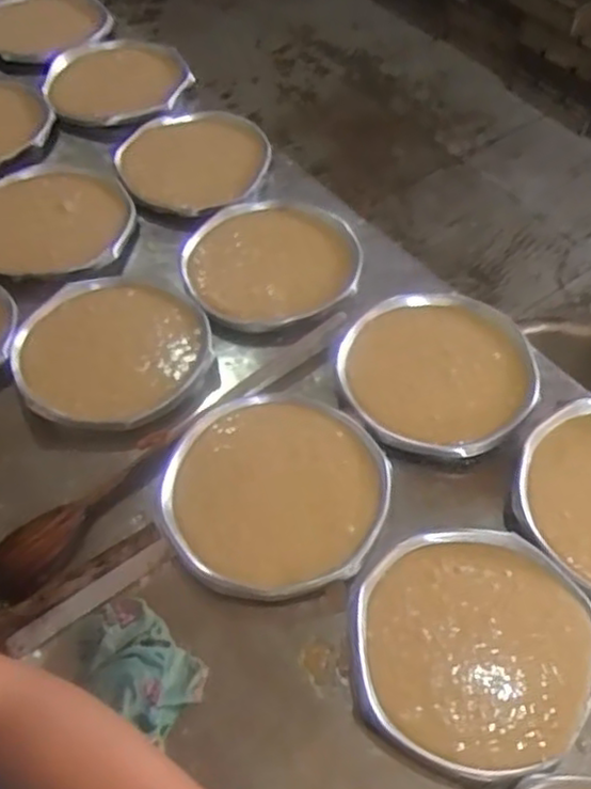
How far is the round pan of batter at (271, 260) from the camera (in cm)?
83.8
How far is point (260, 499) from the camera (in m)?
0.650
